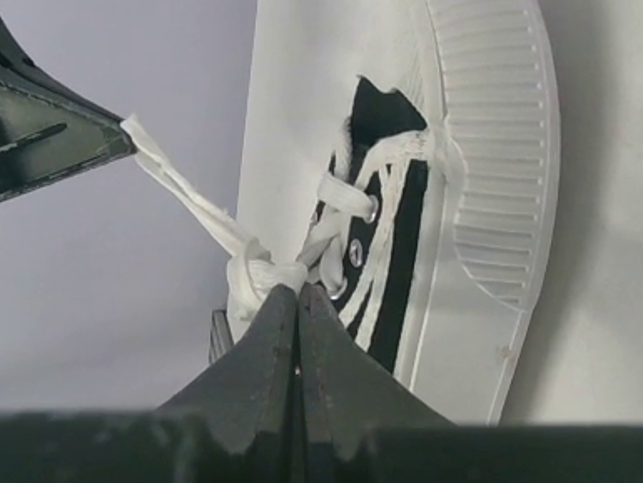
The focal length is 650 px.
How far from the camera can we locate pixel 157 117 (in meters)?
0.728

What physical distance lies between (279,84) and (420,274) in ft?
1.133

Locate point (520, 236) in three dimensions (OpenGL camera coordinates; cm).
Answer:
(5.2, 0.1, -17.0)

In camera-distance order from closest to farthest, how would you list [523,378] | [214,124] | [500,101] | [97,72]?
1. [500,101]
2. [523,378]
3. [97,72]
4. [214,124]

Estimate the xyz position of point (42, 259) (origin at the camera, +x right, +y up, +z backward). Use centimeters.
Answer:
(-33.0, -2.2, -76.2)

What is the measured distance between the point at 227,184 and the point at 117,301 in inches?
8.04

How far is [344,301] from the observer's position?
0.193 m

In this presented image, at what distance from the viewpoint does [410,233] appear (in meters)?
0.174

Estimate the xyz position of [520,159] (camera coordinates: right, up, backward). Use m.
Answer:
(0.050, 0.021, -0.165)

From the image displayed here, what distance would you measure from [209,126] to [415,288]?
0.612 m

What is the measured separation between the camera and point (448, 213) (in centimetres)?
16.8

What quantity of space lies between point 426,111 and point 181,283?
0.697 meters

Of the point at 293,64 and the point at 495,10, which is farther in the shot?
the point at 293,64

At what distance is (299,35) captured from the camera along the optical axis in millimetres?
437

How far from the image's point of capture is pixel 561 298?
0.169 metres

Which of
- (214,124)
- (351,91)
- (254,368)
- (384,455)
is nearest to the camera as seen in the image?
(384,455)

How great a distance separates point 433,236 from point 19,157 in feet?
0.776

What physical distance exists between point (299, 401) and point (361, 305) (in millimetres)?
101

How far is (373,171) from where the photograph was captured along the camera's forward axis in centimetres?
18.5

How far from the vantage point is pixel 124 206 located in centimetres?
76.2

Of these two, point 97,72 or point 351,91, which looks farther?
point 97,72

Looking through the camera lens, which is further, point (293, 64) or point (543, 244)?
point (293, 64)

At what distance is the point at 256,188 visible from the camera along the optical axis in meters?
0.566
